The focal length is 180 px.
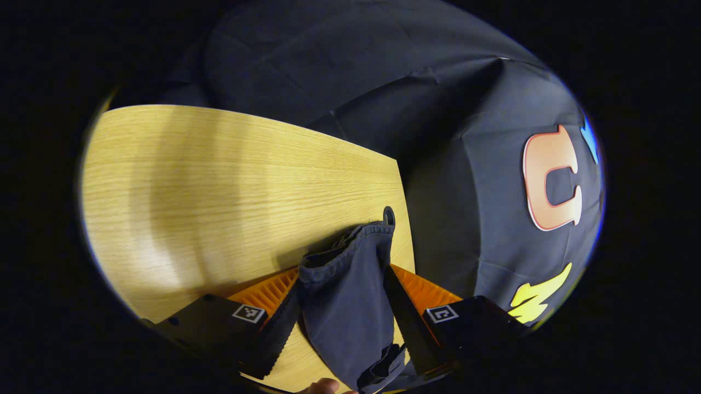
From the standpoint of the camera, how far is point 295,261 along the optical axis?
5.52 inches

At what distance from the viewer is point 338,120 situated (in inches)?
20.12

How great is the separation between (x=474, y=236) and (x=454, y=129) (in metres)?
0.295

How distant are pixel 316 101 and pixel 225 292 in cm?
53.9

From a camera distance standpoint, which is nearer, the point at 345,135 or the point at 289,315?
the point at 289,315

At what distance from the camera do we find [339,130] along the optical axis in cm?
54.4

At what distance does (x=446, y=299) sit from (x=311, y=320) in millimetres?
111

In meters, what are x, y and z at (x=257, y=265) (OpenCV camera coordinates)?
(-0.069, 0.056, 0.110)

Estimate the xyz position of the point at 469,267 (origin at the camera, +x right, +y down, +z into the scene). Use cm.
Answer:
(29.8, 19.0, 33.0)

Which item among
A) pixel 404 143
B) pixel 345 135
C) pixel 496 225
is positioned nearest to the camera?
pixel 496 225

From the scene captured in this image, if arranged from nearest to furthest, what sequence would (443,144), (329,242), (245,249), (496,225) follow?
(245,249) → (329,242) → (496,225) → (443,144)

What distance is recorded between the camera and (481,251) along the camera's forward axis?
1.035 ft

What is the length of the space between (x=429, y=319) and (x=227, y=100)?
735 mm

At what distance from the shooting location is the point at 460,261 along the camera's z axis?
13.69 inches

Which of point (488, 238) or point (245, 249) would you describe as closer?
point (245, 249)

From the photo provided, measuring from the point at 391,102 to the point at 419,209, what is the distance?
35.0 cm

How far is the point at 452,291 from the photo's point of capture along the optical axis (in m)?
0.357

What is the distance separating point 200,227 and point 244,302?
0.060 meters

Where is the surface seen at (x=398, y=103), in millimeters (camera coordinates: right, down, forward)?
(138, -312, 413)

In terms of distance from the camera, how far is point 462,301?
6.5 centimetres

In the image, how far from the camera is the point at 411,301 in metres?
0.084

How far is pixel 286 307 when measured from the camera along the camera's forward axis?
0.081 meters

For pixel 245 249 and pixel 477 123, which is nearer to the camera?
pixel 245 249
